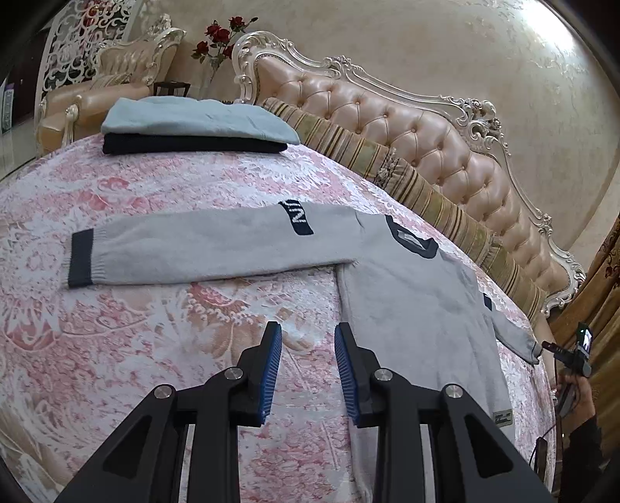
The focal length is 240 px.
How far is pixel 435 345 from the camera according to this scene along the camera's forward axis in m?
0.255

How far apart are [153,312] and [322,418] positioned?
158 millimetres

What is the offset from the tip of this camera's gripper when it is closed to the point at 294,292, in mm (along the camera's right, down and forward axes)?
(-11, -10, 106)

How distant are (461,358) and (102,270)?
42.6cm

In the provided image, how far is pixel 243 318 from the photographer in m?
0.194

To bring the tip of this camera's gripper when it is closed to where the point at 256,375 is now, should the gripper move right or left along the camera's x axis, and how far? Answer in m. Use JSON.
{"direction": "left", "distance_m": 0.018}

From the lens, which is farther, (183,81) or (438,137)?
(183,81)

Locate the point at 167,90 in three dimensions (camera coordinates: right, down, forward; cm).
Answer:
(-80.8, -103.0, 92.0)

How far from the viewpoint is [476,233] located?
75.2 centimetres

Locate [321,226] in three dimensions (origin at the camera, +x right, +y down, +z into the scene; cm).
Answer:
(2.1, -5.7, 33.0)

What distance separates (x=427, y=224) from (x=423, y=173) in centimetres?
41.6

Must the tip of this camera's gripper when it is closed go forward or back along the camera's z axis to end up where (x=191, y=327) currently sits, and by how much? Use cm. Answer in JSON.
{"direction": "forward", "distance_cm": 3.8}

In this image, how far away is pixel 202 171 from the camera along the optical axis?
313 mm

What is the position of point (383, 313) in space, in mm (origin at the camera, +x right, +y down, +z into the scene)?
(88, 53, 260)

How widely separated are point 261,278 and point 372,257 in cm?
16.9

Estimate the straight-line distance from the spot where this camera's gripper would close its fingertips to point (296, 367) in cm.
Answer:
7.1

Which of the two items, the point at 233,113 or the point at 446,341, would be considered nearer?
the point at 446,341

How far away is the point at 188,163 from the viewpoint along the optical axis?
1.032 feet

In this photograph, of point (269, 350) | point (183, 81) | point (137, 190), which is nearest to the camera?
point (269, 350)

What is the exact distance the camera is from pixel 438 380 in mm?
219

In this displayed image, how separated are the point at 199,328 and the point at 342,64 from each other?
1.264 meters

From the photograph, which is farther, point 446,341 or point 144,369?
point 446,341

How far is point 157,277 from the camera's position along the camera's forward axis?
0.181 metres

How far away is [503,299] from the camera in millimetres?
525

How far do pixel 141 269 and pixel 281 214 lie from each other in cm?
18.9

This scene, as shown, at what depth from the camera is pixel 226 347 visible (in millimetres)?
171

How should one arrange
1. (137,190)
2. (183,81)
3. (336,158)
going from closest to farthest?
(137,190) → (336,158) → (183,81)
